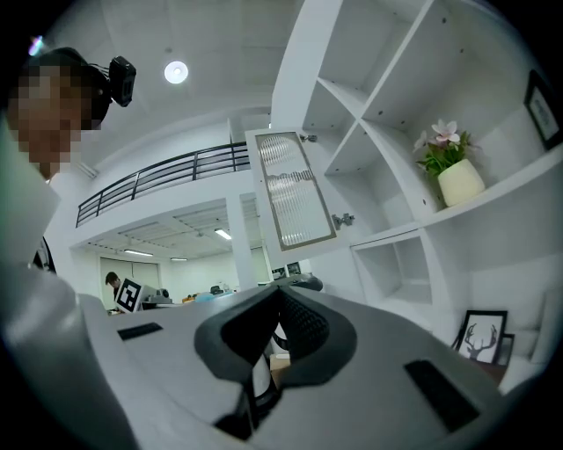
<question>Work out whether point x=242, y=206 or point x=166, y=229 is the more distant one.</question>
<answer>point x=166, y=229</answer>
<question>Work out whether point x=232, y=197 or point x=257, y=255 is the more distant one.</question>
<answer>point x=257, y=255</answer>
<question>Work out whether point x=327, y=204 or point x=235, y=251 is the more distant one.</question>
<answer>point x=235, y=251</answer>
